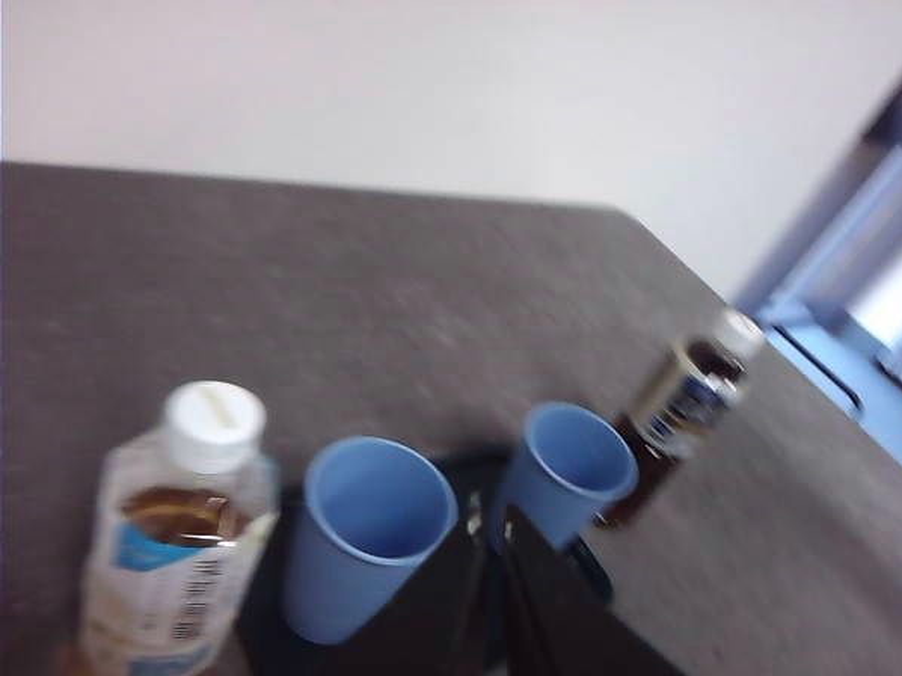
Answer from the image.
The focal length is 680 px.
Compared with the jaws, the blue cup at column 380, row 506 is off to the left.
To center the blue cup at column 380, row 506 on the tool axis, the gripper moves 71 mm to the left and 161 mm down.
